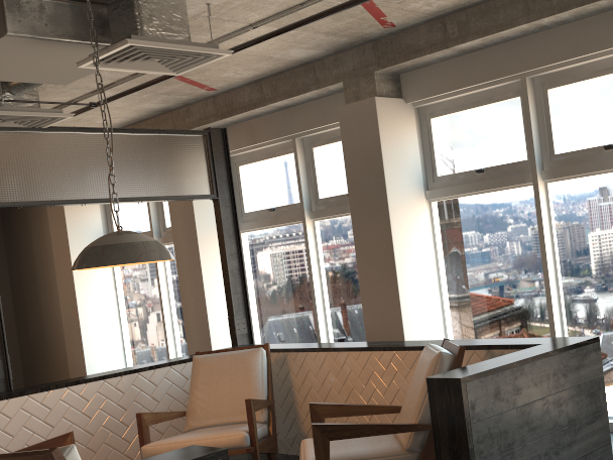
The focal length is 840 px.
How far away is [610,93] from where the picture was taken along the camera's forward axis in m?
5.52

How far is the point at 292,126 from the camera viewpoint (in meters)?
8.12

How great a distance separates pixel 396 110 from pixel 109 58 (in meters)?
2.28

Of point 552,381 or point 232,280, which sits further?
point 232,280

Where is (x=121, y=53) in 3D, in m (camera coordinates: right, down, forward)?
(-0.96, -0.96, 5.19)

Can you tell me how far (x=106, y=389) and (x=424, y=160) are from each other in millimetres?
2889

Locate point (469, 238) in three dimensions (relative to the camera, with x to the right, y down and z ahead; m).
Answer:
(1.26, 0.06, 6.68)

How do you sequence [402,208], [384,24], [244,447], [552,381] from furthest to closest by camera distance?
[402,208] → [384,24] → [244,447] → [552,381]

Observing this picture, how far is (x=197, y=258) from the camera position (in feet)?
29.5

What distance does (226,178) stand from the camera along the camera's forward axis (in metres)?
8.26

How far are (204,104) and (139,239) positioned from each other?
4003mm

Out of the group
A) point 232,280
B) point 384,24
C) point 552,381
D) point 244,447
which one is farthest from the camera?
point 232,280

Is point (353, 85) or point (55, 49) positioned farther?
point (353, 85)

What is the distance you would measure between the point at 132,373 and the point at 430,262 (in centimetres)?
232

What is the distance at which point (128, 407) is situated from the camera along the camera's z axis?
674cm

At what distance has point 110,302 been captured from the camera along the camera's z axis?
1140 centimetres

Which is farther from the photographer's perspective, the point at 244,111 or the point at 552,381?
the point at 244,111

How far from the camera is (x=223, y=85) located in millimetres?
8082

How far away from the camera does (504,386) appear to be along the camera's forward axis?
409cm

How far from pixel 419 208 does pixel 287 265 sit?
2138 millimetres

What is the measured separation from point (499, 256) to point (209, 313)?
3.48 metres

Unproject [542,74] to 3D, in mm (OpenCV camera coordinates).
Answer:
(1650, -1138, 5903)

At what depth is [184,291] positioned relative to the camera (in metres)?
9.23
